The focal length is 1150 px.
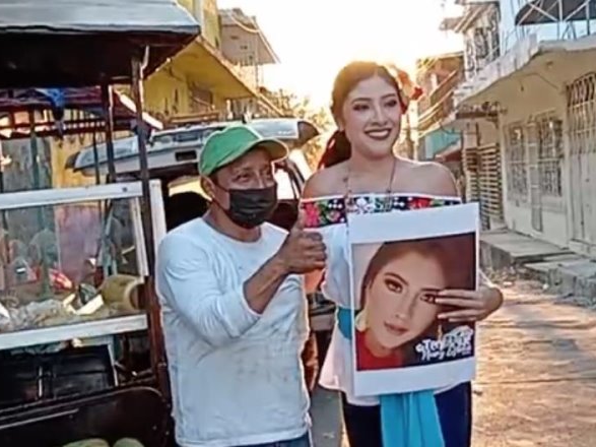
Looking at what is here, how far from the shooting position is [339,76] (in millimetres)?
3072

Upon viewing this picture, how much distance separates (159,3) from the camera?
3555 millimetres

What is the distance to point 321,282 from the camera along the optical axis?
3136 mm

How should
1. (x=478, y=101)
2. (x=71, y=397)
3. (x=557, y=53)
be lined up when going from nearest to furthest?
(x=71, y=397), (x=557, y=53), (x=478, y=101)

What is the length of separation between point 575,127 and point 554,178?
2.22 m

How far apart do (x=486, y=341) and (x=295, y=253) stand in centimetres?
845

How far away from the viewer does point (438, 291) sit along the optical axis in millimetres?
2916

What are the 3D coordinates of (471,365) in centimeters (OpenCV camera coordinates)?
(46, 37, 304)

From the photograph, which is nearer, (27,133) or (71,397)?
(71,397)

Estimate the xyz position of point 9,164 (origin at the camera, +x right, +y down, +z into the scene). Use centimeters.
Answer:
(-201, -41, 806)

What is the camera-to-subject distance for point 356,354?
2982 mm

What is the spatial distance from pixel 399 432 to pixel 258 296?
1.91ft

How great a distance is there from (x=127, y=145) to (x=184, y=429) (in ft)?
16.2

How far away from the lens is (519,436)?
683 centimetres

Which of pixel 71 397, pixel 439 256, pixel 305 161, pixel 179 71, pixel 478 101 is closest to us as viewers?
pixel 439 256

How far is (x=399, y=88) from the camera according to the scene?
3065 millimetres

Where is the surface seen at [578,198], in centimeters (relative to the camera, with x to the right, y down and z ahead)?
(468, -42, 1926)

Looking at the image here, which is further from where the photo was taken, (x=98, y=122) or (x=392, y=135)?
(x=98, y=122)

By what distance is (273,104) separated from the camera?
1346 inches

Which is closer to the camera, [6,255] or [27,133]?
[6,255]

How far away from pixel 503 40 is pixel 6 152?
20280mm

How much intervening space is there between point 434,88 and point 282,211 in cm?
3582

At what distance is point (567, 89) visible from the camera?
19.9 meters
